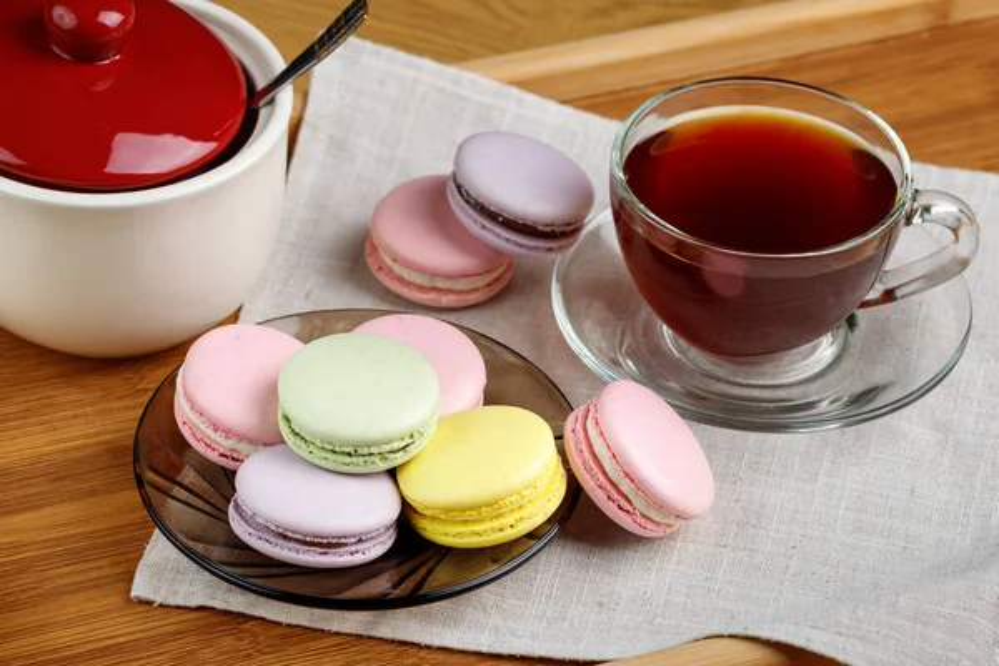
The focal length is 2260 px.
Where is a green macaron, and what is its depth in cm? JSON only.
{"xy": [357, 402], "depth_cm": 64.2}
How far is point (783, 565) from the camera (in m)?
0.674
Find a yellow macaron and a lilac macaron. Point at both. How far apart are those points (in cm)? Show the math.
Yellow macaron: pixel (483, 478), depth ≈ 63.6 cm
Lilac macaron: pixel (312, 511), depth ≈ 62.3 cm
Difference in the image plane ≈ 4.8 cm
Depth difference = 63.6 − 62.3 = 1.3 cm
Distance = √(difference in the image plane² + depth difference²) = √(4.8² + 1.3²) = 5.0 cm
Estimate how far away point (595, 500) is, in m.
0.659
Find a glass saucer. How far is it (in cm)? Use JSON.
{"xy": [360, 586], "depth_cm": 63.1}
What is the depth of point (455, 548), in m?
0.645
